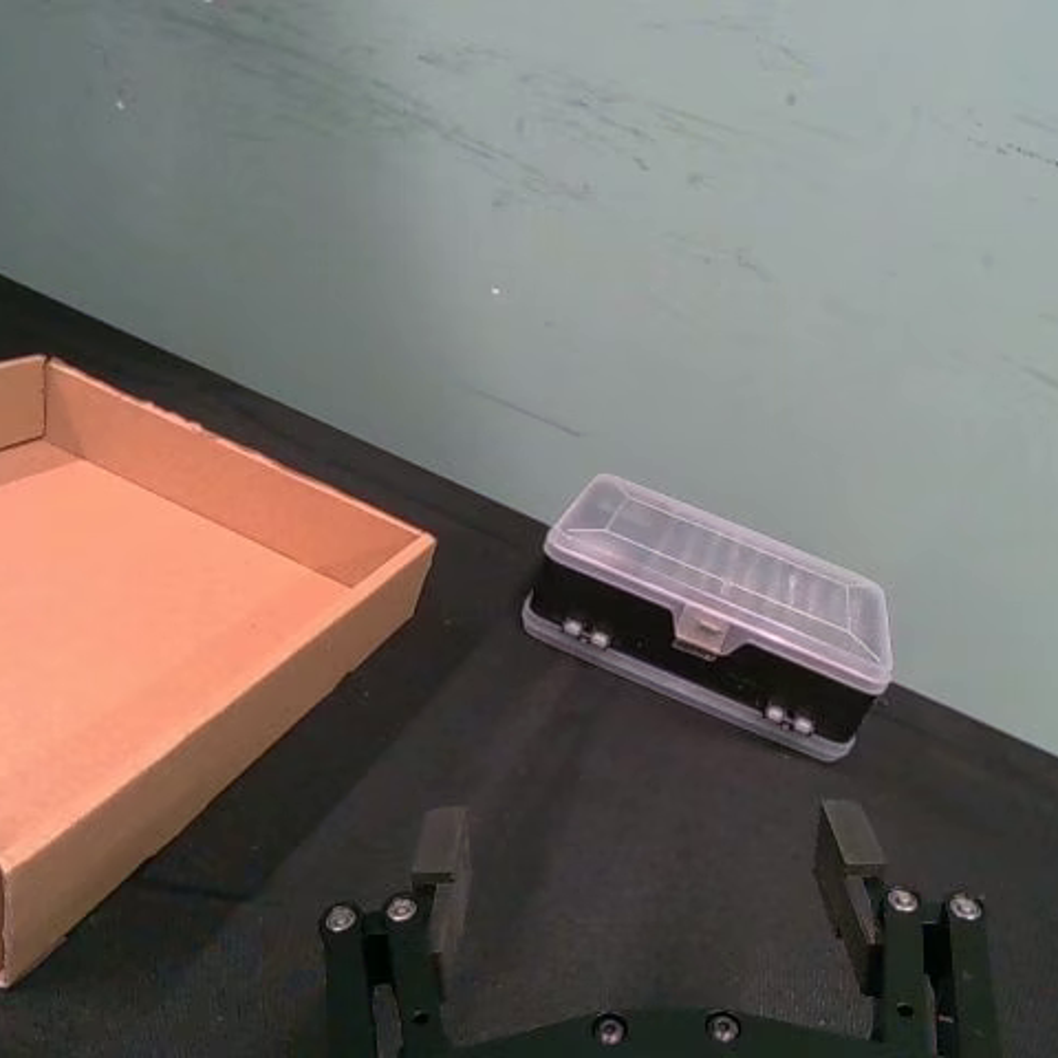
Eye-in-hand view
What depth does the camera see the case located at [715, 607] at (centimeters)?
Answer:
Somewhere near 36 centimeters.
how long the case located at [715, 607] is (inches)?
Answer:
around 6 inches
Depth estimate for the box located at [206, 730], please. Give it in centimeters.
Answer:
Estimated at 23 centimeters.
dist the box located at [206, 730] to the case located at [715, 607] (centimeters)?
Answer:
Looks like 20 centimeters.
